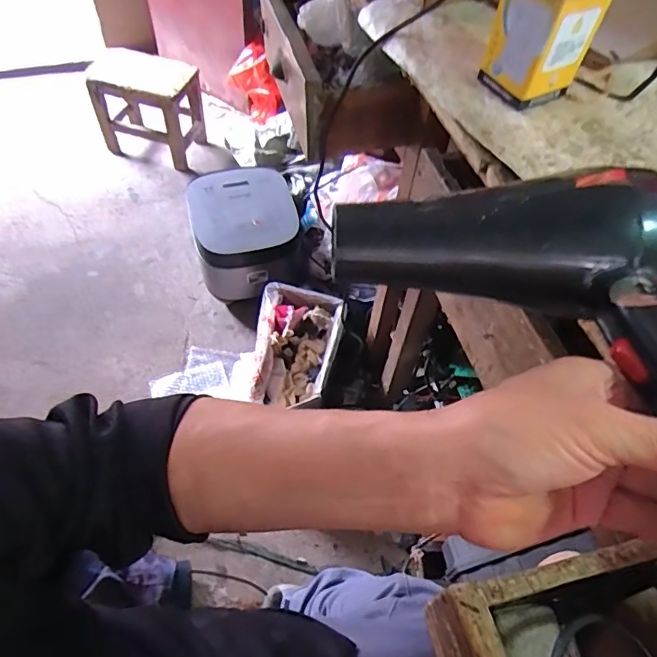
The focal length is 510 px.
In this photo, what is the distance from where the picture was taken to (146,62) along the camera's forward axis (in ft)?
4.725

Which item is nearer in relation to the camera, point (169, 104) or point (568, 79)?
point (568, 79)

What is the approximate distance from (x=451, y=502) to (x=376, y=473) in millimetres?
37

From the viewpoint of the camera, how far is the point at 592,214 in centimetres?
26.9

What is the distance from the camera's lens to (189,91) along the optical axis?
1478mm

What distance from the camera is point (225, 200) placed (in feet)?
4.043

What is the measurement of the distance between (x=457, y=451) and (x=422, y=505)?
1.51 inches

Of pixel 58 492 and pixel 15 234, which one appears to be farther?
pixel 15 234

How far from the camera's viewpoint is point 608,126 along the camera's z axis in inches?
19.67

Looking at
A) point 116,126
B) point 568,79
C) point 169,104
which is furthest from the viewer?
point 116,126

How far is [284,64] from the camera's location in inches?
29.27

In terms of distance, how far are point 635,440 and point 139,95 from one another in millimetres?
1566

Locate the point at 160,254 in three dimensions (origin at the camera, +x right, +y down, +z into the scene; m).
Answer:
(-0.468, -0.208, 1.421)

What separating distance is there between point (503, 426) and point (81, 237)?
1430mm

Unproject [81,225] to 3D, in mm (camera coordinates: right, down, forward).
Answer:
(-687, -285, 1413)

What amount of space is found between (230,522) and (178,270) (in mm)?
1145

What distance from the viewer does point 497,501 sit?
22.6 centimetres

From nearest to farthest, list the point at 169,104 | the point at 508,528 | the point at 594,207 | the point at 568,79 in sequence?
the point at 508,528
the point at 594,207
the point at 568,79
the point at 169,104

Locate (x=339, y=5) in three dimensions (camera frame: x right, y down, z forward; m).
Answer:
(0.015, -0.437, 0.687)

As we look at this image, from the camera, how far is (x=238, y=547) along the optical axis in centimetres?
104.1

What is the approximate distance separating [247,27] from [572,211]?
6.711 feet

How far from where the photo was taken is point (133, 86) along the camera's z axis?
141.6 cm

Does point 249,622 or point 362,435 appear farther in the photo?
point 249,622
